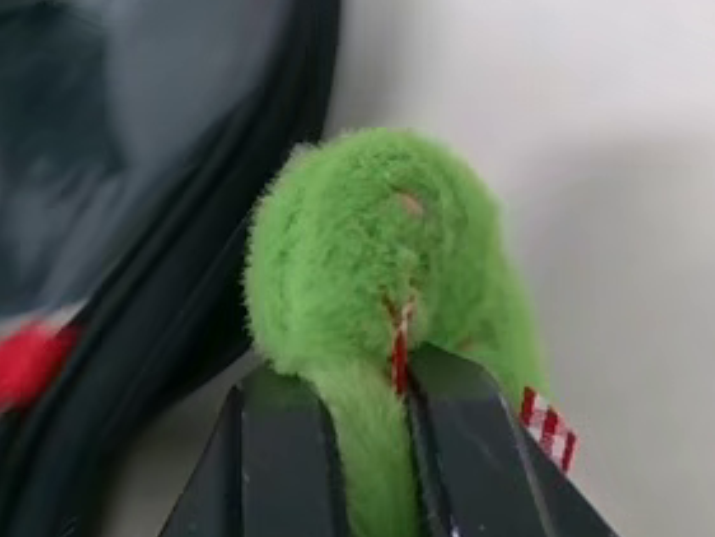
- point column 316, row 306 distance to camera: 93 millimeters.
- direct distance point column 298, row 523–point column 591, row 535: 20 millimeters.
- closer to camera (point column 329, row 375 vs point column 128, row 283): Point column 329, row 375.
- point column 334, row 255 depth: 95 millimeters.
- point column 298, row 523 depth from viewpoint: 67 millimeters.
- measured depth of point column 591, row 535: 70 millimeters.
